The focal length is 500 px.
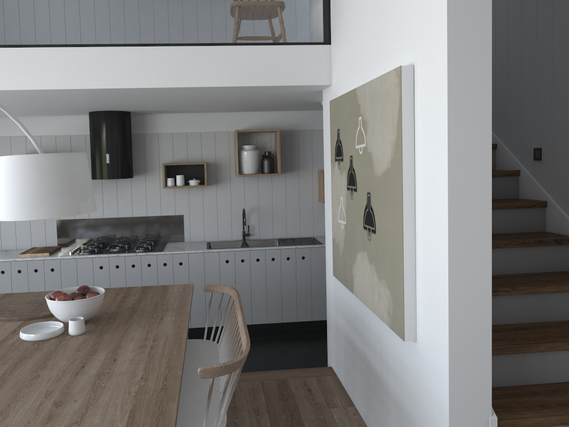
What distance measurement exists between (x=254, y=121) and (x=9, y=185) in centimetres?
352

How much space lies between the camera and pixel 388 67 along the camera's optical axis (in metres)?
2.48

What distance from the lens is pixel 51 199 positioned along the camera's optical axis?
2168mm

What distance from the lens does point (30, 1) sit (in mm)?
3309

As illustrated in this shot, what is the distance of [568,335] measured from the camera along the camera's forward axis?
248 cm

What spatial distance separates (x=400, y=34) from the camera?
91.1 inches

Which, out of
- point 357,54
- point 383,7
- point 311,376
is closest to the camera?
point 383,7

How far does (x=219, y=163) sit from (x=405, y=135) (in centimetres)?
345

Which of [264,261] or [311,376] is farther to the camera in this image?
[264,261]

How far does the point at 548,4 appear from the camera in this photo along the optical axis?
123 inches

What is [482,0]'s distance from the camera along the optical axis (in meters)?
1.88

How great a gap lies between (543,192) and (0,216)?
3.10 metres

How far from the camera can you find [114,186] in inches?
208

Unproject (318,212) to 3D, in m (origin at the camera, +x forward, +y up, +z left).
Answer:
(5.64, 0.01, -0.37)

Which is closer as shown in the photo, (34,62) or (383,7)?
(383,7)

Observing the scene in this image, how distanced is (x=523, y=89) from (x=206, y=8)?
2.25 m

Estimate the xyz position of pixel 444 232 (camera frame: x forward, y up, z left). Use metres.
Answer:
(1.99, -0.07, -0.62)

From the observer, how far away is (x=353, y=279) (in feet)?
10.1

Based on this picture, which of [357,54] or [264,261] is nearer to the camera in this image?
[357,54]

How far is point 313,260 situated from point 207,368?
315 centimetres

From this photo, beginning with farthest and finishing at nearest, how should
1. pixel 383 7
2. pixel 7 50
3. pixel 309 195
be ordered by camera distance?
pixel 309 195 → pixel 7 50 → pixel 383 7

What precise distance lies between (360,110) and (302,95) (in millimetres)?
1473

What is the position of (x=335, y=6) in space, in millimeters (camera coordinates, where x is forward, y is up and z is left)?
(3420, 1430, -347)
